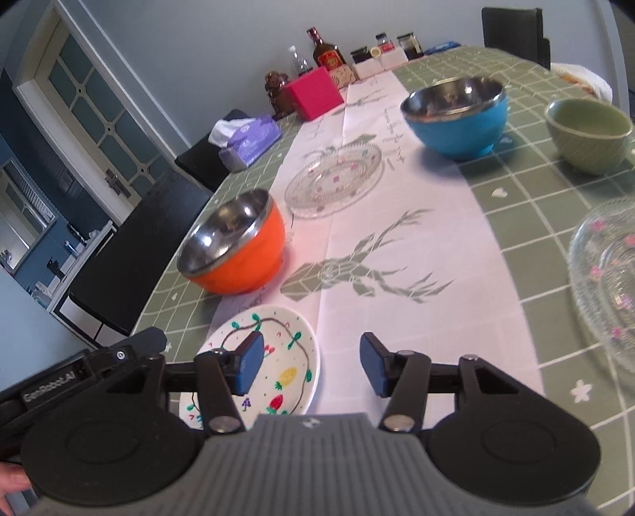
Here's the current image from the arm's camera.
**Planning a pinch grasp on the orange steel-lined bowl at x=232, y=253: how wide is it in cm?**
A grasp on the orange steel-lined bowl at x=232, y=253 requires a jaw opening of about 10.8 cm.

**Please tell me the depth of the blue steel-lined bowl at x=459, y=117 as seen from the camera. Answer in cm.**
The blue steel-lined bowl at x=459, y=117 lies at roughly 22.9 cm from the camera.

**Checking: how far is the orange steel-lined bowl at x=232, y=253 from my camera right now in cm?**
Measured from the camera, the orange steel-lined bowl at x=232, y=253 is 25.7 cm away.

